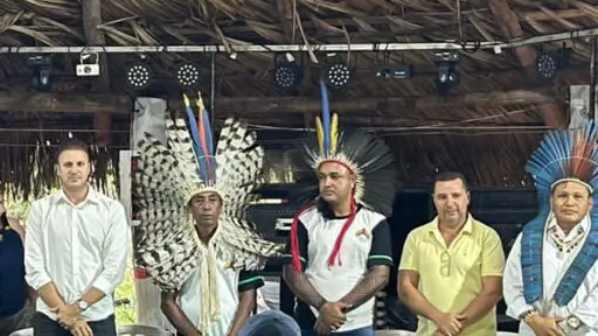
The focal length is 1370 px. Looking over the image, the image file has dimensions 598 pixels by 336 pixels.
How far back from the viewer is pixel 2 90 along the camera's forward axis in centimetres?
959

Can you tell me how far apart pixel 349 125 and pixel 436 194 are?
14.2 ft

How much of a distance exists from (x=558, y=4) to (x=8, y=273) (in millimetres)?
4056

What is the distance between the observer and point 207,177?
5.96 m

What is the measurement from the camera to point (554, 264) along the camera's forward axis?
5.79m

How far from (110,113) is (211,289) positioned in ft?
14.0

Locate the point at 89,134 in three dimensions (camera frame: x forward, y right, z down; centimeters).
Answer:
(1026, -158, -25)

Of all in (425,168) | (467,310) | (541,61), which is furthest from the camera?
(425,168)

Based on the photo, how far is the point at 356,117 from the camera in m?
10.3

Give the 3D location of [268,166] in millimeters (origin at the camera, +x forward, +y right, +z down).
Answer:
(9482, -214, -12)

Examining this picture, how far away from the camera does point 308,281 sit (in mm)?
6027

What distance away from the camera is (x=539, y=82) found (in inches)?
372

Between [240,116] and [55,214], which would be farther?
[240,116]

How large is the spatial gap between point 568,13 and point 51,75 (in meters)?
3.39

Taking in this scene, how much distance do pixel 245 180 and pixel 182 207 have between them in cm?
32

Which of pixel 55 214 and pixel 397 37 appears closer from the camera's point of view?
pixel 55 214

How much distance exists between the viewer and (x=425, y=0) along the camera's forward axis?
9.14 m

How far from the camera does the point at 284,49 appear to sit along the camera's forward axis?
29.5 ft

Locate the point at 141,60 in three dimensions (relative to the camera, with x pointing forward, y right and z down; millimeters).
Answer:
(9432, -1080, -746)

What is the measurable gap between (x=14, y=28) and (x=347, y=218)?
13.1ft

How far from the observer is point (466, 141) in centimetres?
1049

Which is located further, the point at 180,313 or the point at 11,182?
the point at 11,182

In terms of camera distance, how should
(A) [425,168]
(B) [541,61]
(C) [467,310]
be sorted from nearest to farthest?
(C) [467,310], (B) [541,61], (A) [425,168]
